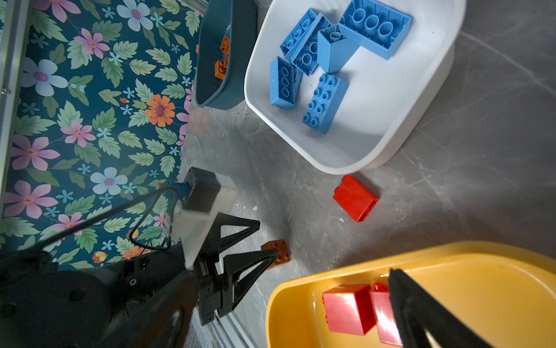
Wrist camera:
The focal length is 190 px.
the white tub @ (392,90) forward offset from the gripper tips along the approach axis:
6.2 inches.
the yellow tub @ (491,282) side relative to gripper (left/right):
Right.
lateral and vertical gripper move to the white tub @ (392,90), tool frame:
Right 4.3 inches and up 2.5 inches.
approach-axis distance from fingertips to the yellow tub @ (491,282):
1.1 inches.
